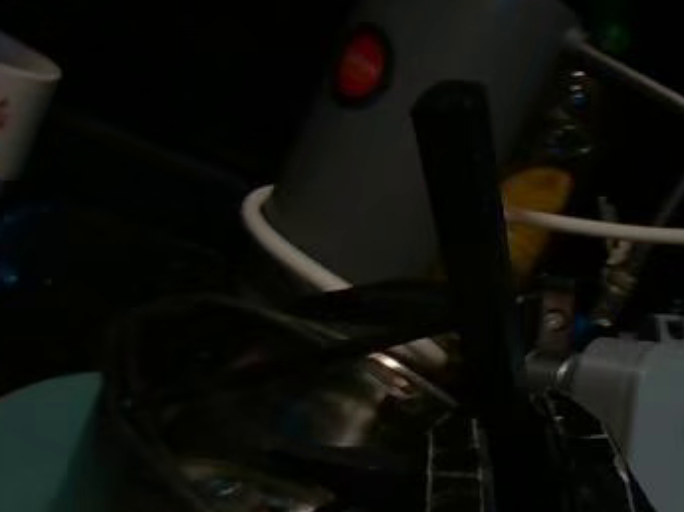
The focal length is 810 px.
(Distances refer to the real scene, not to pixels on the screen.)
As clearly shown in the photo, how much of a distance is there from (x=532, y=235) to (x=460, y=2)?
0.195m

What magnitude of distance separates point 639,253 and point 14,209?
1.414ft

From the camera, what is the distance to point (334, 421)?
268 mm

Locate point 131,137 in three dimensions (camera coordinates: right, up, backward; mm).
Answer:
(-125, 71, -518)

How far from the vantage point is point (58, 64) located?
0.499 metres

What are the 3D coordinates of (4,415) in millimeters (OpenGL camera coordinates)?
(-104, -50, -262)

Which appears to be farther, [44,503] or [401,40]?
[401,40]

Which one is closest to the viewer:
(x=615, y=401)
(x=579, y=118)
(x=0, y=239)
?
(x=615, y=401)

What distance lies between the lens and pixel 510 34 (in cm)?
44.3

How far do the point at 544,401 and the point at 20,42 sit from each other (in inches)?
17.50

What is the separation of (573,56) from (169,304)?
32.1 centimetres

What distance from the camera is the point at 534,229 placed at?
57.1cm

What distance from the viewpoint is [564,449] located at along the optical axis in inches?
3.23

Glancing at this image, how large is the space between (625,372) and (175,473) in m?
0.110

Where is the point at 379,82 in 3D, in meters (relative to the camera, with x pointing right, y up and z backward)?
(0.022, 0.095, -0.453)

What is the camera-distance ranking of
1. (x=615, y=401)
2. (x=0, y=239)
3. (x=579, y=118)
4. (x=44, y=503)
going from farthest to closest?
(x=579, y=118) > (x=0, y=239) > (x=44, y=503) > (x=615, y=401)

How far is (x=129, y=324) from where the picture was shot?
21.3 cm

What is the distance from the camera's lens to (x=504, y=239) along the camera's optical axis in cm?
9.4

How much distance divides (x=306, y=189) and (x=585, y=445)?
0.406 metres

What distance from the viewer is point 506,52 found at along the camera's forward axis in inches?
17.62

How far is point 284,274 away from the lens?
18.36 inches

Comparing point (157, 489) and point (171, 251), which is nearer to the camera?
point (157, 489)

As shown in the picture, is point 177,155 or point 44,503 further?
point 177,155
